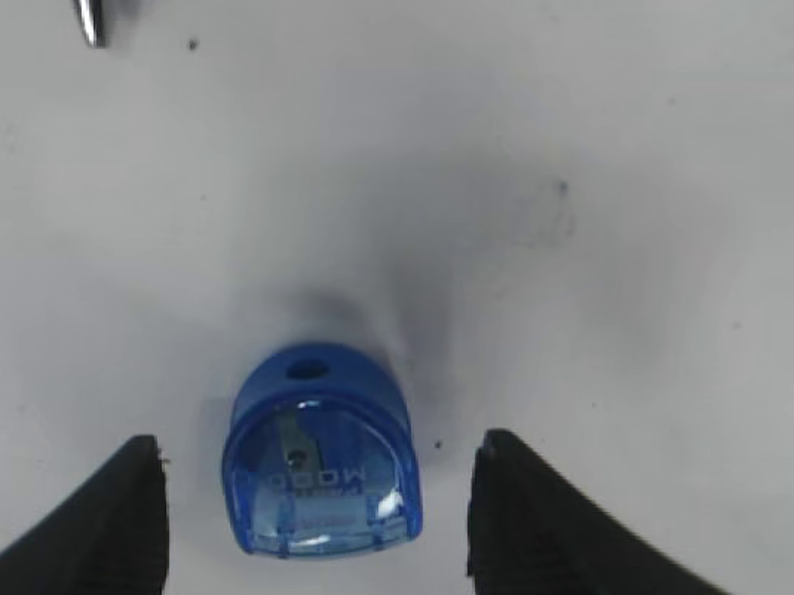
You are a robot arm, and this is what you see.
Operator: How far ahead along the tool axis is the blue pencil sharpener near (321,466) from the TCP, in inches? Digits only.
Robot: 0.3
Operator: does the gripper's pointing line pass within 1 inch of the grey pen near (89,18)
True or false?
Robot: False.
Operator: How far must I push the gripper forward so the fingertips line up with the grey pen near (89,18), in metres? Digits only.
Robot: 0.021
